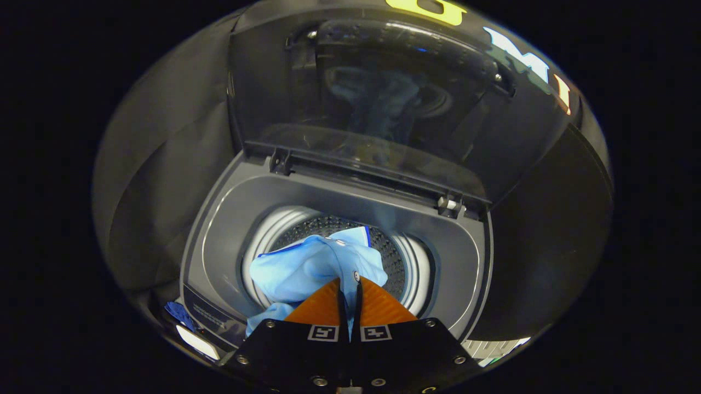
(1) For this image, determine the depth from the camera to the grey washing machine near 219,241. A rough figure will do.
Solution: 17 centimeters
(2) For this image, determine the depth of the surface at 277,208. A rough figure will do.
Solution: 24 centimeters
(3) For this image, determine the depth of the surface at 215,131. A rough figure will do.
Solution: 41 centimeters
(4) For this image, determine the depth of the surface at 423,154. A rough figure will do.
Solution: 18 centimeters
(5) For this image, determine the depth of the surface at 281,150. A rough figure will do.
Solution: 20 centimeters
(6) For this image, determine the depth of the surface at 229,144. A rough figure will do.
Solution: 49 centimeters
